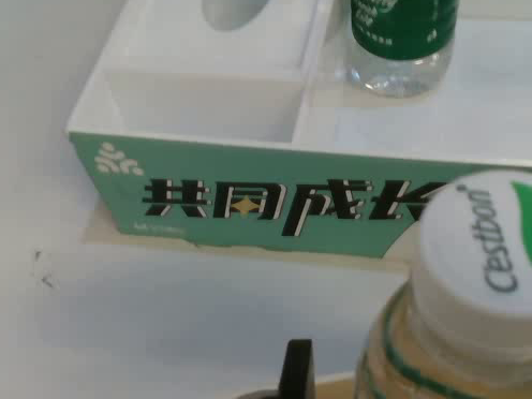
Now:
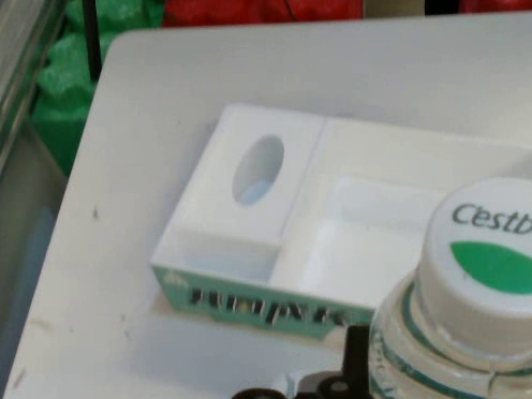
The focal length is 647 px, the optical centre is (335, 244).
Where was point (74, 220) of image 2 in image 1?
out of view
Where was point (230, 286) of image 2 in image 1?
[219, 165]
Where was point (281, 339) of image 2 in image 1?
[312, 262]
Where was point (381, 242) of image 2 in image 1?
[452, 101]
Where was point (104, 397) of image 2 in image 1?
[9, 388]
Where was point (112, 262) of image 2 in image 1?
[14, 170]
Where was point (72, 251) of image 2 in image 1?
out of view
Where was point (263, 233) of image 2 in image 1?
[268, 67]
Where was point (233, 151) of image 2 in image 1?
out of view
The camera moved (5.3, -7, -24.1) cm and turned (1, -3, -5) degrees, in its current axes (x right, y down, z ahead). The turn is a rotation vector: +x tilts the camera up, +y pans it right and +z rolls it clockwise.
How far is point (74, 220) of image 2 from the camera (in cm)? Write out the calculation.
In image 1: out of view, so can't triangulate
Depth ≈ 67.3 cm
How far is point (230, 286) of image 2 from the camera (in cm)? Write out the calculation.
In image 1: (219, 165)
Lens distortion: small
With the camera's turn undone = (219, 165) rotated by (-1, 3, 5) degrees = (261, 169)
Parallax in y = 169 - 286 = -117 px
Pixels from centre = 169 - 244 = -75 px
Depth = (focal length × move down - pixels from centre × move ahead) / parallax = (647 × (-7) - (-75) × (-24.1)) / (-117) = (-4529 - 1807.5) / (-117) = -6336.5 / (-117) = 54.2 cm
